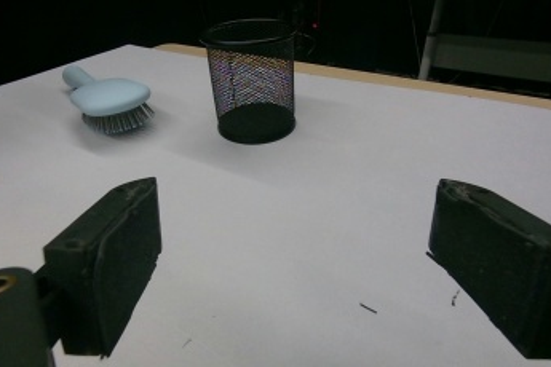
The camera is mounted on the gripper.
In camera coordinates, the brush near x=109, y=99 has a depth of 34.6 centimetres.
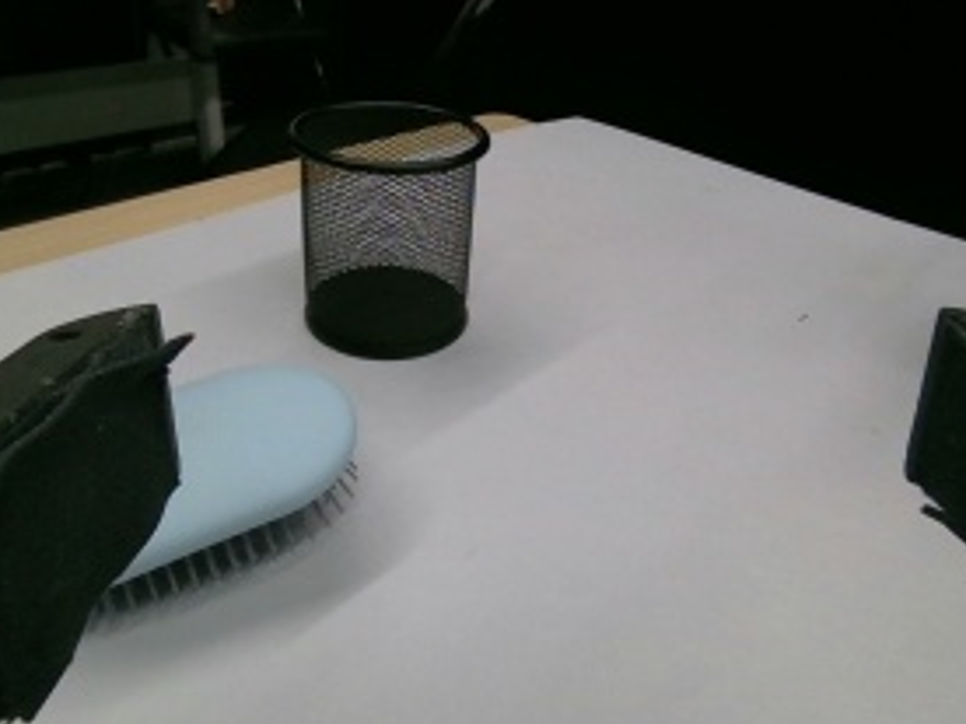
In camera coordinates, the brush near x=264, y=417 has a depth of 25.2 centimetres.
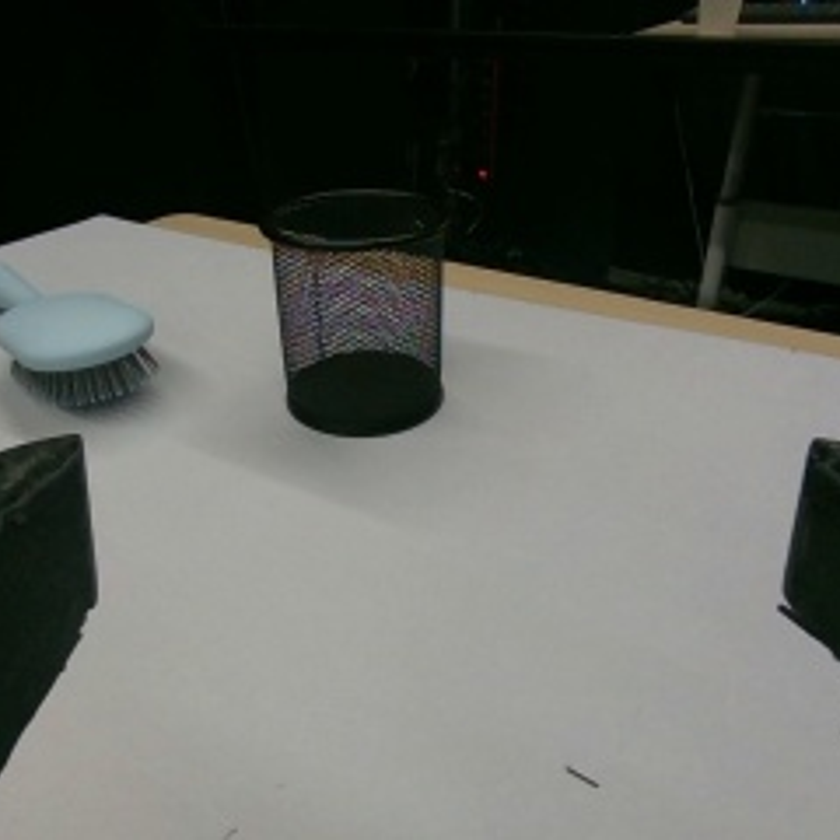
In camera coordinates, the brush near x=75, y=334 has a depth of 38.5 centimetres.
